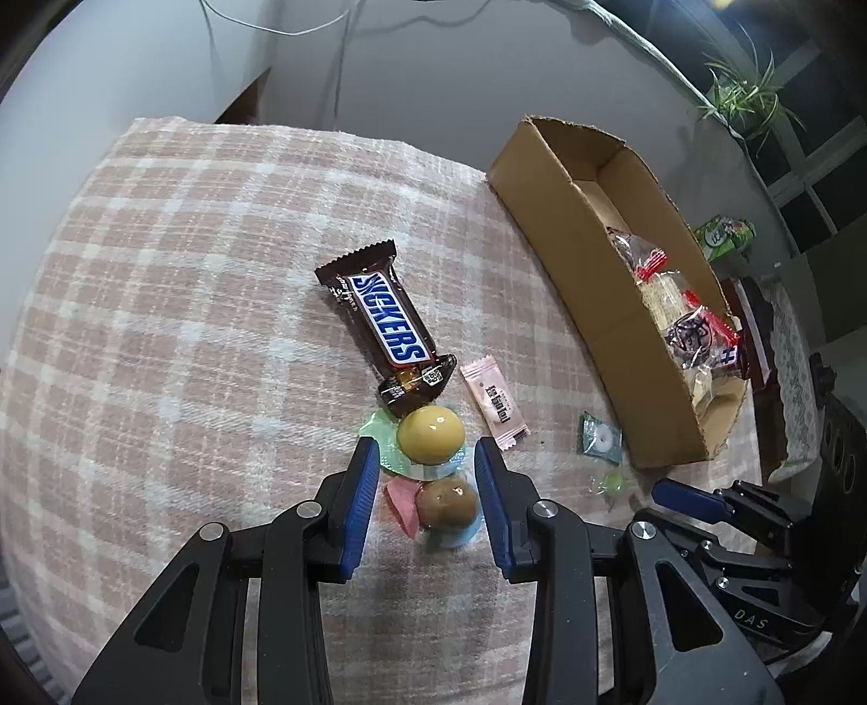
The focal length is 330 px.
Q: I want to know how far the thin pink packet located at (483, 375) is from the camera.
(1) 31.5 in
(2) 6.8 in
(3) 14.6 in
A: 2
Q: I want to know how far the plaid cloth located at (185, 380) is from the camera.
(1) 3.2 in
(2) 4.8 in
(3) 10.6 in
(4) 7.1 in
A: 2
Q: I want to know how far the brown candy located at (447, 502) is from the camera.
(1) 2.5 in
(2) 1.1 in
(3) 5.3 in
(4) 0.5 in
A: 3
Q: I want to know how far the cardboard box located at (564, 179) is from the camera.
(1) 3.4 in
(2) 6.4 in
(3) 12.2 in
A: 2
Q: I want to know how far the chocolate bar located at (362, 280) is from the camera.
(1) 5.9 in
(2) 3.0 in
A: 1
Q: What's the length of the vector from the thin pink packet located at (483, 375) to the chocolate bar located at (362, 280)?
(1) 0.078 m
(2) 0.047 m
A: 1
